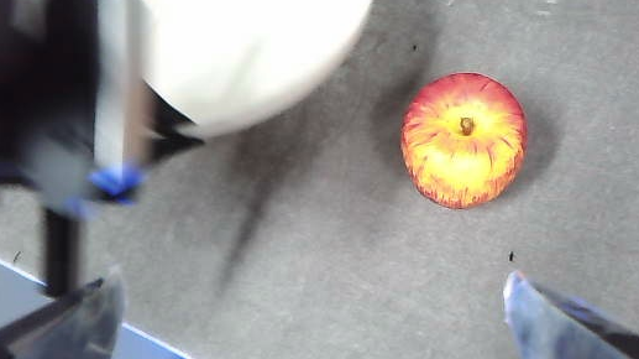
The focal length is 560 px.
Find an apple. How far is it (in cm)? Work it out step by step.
Location: (465, 126)
Edges: (463, 73), (463, 207)
Size in pixels = 207 - 73 = 134 px
Physical size ≈ 7.5 cm
Depth = focal length · physical size / size in pixels = 560 · 7.5 / 134 = 31.3 cm
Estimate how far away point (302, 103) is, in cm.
40.9
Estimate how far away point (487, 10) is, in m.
0.399
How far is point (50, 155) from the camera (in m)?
0.203
